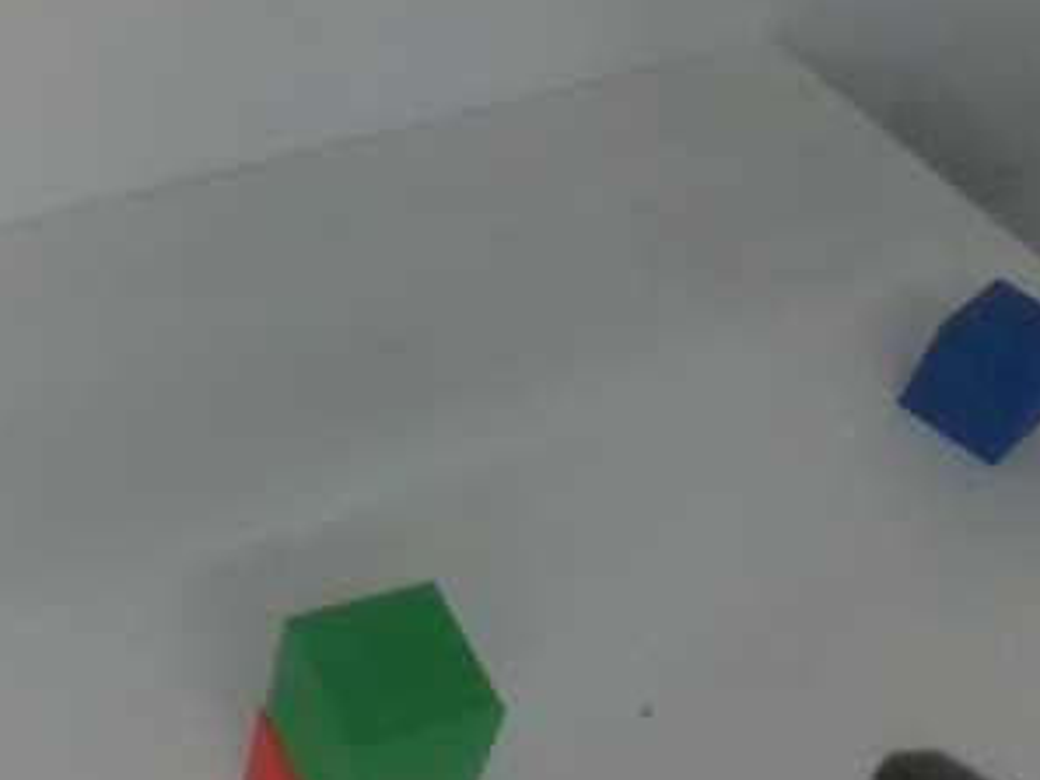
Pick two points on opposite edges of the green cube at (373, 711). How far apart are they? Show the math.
True size ≈ 6.6 cm
Edges: (280, 740), (484, 678)
Apparent size = √((484 − 280)² + (740 − 678)²) = 213 px
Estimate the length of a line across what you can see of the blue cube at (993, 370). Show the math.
True size ≈ 6.9 cm
Edges: (949, 438), (1038, 304)
Apparent size = √((1038 − 949)² + (438 − 304)²) = 161 px
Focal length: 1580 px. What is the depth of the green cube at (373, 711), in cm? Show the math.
Distance from the camera = focal length × true size ÷ apparent size = 1580 × 6.6 ÷ 213 = 49.0 cm
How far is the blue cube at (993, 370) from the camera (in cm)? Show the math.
Distance from the camera = focal length × true size ÷ apparent size = 1580 × 6.9 ÷ 161 = 67.7 cm
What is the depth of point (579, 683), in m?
0.599
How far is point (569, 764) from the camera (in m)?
0.573
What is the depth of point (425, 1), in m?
0.789
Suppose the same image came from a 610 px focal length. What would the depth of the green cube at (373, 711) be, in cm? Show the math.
Distance from the camera = focal length × true size ÷ apparent size = 610 × 6.6 ÷ 213 = 18.9 cm
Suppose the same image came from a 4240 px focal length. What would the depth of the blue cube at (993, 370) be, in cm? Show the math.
Distance from the camera = focal length × true size ÷ apparent size = 4240 × 6.9 ÷ 161 = 181.7 cm
